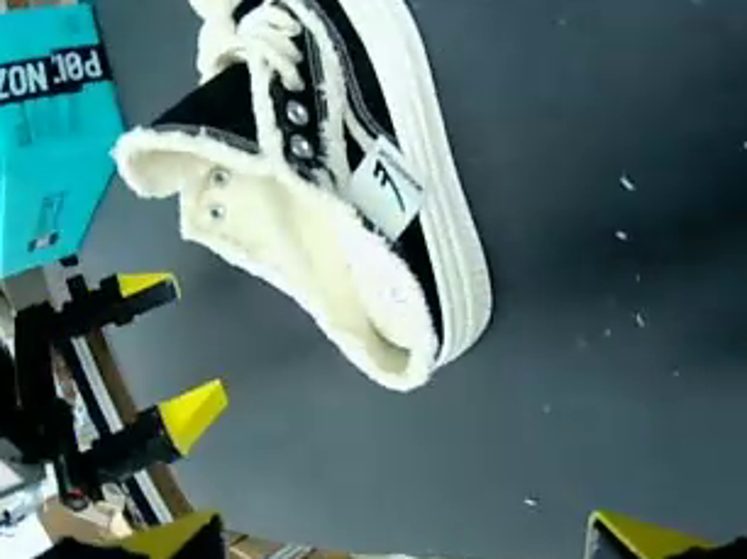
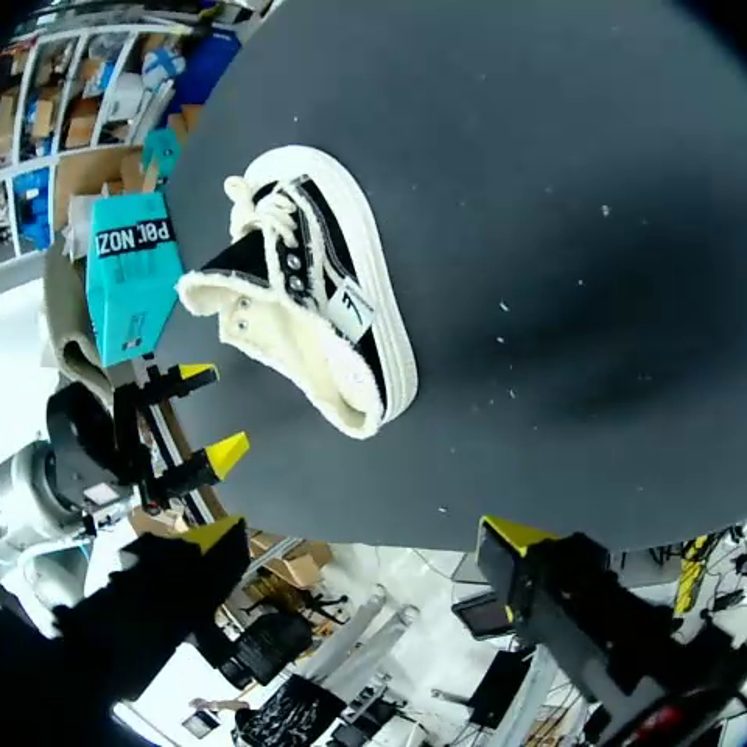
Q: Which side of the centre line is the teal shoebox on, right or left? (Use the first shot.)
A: Left
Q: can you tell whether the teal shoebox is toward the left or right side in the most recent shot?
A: Left
